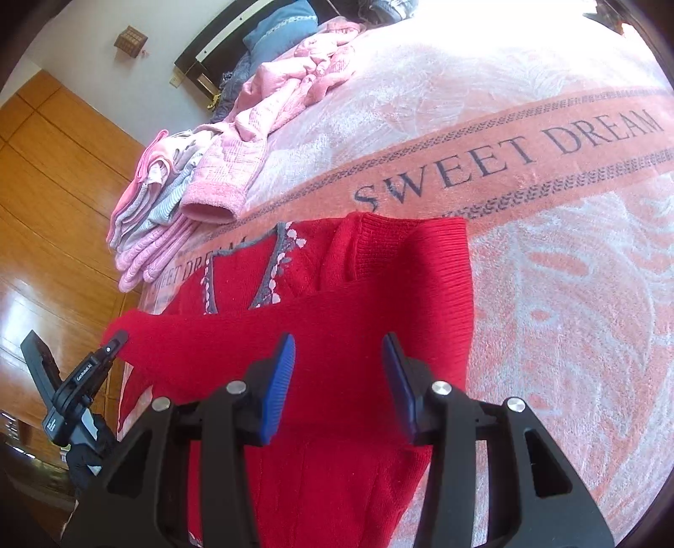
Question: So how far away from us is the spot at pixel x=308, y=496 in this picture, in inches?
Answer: That's 5.7 inches.

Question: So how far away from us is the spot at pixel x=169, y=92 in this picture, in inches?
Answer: That's 46.6 inches.

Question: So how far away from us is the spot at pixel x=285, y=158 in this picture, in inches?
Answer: That's 15.7 inches.

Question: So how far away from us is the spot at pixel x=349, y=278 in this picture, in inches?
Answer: That's 8.2 inches.

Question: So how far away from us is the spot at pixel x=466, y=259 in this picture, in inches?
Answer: That's 5.8 inches.

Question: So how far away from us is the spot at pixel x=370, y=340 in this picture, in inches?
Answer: That's 6.3 inches.

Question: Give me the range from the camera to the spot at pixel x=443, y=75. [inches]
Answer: 11.0 inches from the camera.

